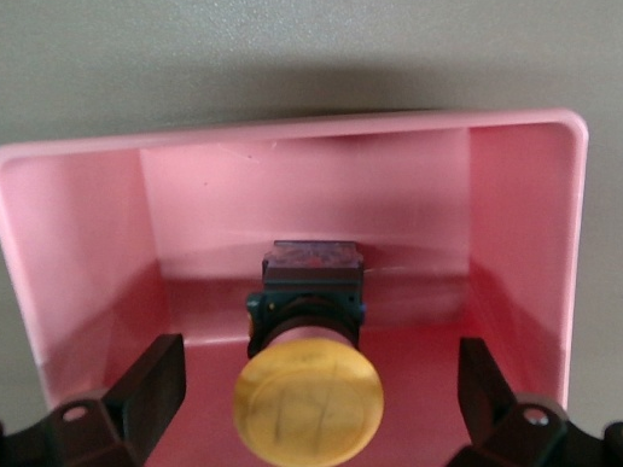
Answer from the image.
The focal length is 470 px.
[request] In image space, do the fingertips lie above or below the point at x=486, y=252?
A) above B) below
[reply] B)
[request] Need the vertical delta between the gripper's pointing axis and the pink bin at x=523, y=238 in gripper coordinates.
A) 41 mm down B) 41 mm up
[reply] B)
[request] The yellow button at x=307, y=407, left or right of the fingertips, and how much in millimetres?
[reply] 2 mm left
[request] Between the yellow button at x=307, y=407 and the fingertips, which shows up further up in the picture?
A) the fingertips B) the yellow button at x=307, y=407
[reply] A)
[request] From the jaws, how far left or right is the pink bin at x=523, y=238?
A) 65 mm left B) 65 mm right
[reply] B)
